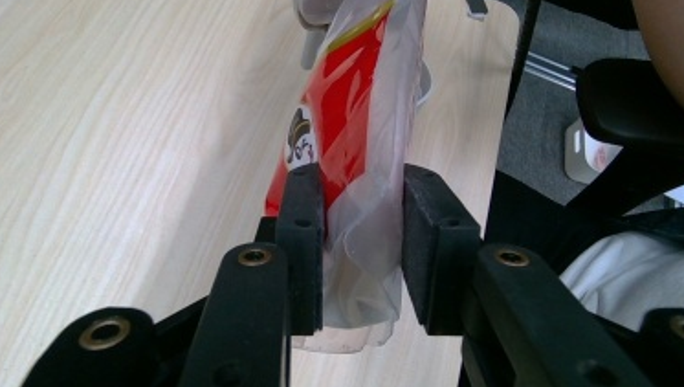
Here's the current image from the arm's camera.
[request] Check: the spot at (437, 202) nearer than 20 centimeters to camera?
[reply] Yes
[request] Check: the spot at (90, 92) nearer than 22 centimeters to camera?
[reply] No
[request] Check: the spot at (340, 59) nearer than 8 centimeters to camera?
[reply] No
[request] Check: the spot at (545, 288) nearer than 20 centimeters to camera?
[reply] Yes
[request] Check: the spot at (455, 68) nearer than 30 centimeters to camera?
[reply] No
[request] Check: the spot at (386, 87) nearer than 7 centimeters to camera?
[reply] No
